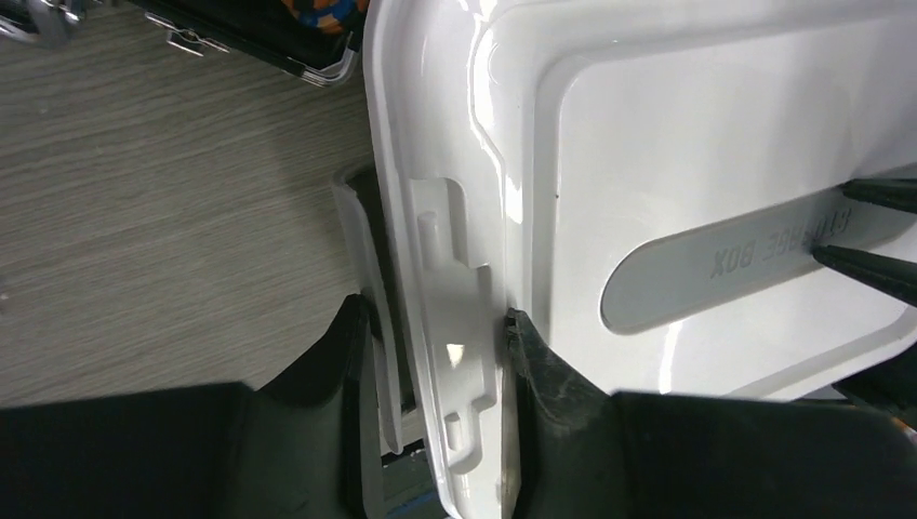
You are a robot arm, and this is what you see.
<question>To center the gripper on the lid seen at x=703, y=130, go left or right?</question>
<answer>right</answer>
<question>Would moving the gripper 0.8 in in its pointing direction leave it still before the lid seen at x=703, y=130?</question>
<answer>yes</answer>
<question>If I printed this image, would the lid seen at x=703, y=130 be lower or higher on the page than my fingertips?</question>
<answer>higher</answer>
